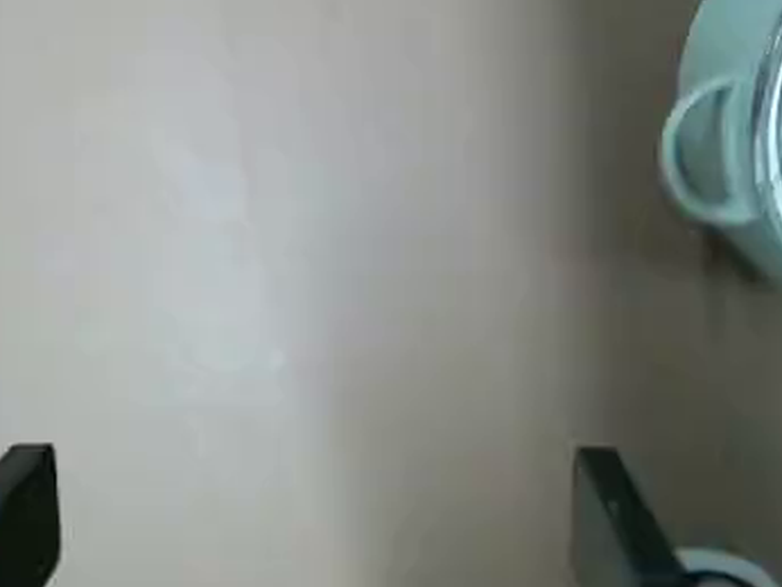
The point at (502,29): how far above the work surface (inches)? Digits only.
0.0
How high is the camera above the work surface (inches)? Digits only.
21.1
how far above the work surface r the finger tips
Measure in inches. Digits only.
15.6
